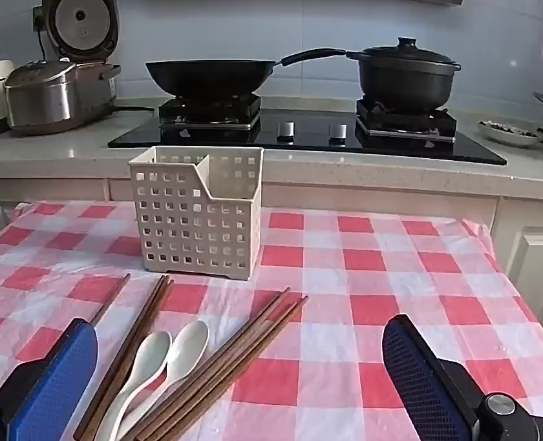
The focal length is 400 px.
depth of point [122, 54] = 1.158 m.
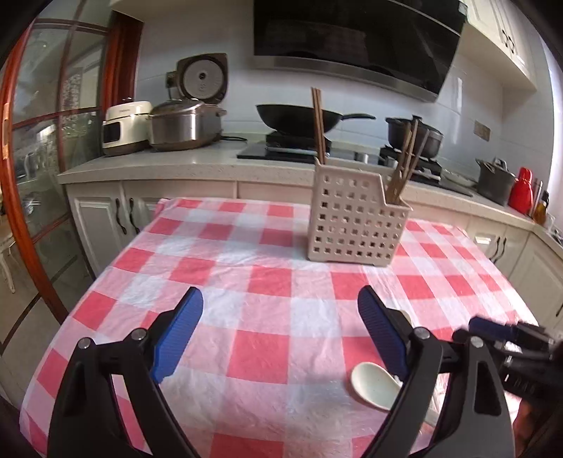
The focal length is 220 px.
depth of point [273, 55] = 0.708 m.
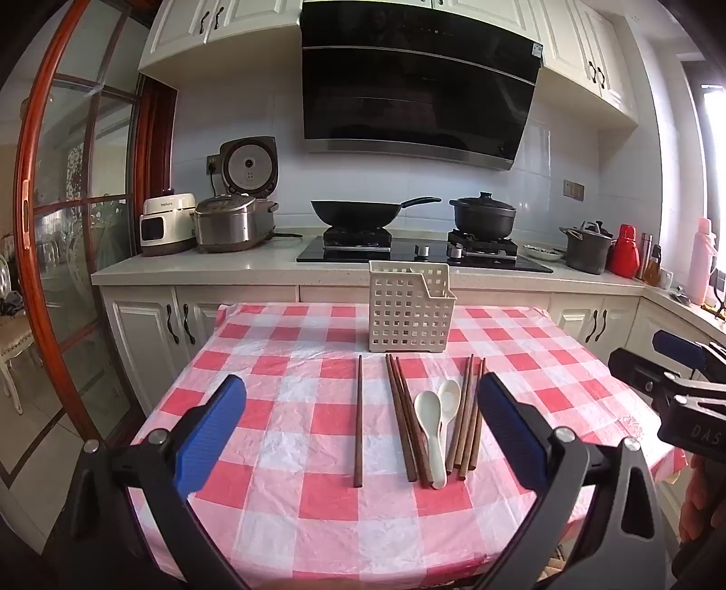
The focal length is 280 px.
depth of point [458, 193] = 1.175 m.
